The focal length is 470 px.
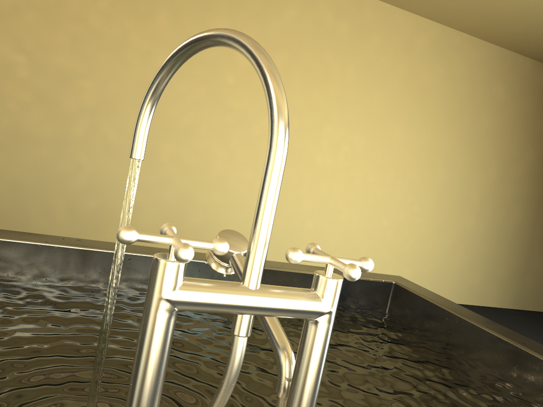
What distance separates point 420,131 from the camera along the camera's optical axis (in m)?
4.50

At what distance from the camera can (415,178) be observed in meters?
4.56

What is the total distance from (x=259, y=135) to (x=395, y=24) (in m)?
1.64

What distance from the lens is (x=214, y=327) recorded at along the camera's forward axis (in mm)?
1196

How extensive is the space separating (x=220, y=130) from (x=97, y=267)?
2.61m

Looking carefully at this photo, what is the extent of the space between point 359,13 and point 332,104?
0.82 m

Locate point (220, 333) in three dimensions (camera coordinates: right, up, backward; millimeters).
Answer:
(-128, -341, -1172)

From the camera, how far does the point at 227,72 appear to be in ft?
12.3

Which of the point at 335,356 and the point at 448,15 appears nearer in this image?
the point at 335,356

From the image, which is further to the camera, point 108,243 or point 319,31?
point 319,31

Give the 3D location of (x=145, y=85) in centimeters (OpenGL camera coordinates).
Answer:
(-95, 84, -354)

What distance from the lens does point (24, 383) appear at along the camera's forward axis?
2.58 feet

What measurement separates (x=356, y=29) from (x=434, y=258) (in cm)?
238

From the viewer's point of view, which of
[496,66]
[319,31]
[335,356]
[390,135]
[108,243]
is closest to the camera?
[335,356]

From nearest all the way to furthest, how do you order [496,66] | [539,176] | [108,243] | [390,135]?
[108,243], [390,135], [496,66], [539,176]

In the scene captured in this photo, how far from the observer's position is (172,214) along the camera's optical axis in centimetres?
376

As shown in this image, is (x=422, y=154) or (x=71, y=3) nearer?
(x=71, y=3)

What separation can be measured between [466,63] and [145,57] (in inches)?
120

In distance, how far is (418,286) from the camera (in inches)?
65.5

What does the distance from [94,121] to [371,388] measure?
3017mm

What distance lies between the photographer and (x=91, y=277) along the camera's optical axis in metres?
1.29

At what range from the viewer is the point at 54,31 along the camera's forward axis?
3.28 metres

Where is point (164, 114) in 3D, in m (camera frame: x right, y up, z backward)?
(-0.83, 0.63, -3.62)
